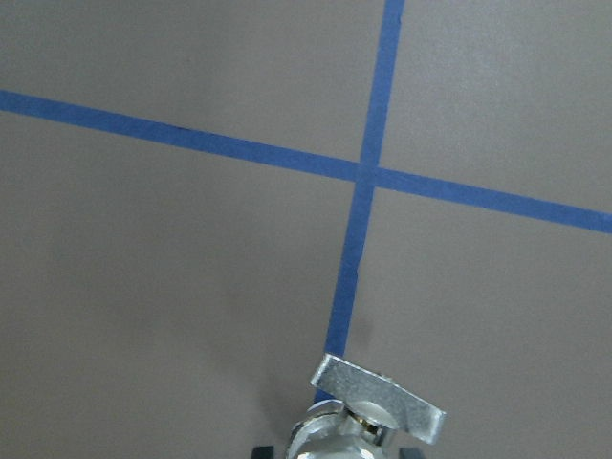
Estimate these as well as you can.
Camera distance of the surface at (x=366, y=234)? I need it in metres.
approx. 0.219 m
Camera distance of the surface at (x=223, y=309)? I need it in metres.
approx. 0.213 m
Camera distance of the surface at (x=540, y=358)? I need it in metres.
approx. 0.217 m
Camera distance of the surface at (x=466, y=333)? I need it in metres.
approx. 0.216 m
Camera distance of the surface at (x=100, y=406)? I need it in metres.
approx. 0.207 m
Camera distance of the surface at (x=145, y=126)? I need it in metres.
approx. 0.219 m
